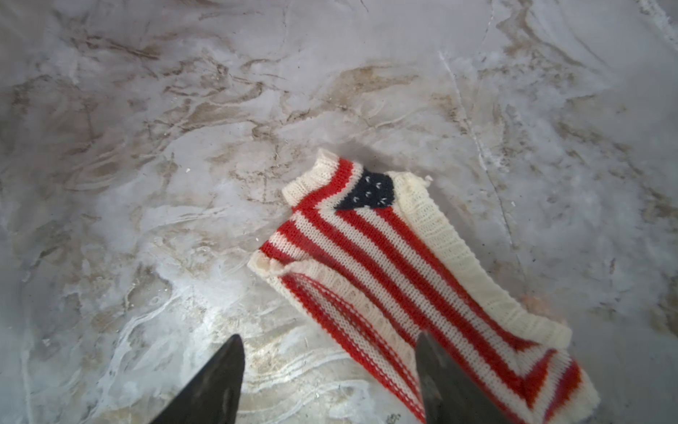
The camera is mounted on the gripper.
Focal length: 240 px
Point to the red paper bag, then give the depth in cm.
Red paper bag not found
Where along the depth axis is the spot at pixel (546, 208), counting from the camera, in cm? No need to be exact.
16 centimetres
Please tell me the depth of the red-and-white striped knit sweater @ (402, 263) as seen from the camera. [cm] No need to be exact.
15 centimetres
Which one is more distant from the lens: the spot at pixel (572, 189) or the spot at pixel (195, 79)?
The spot at pixel (195, 79)
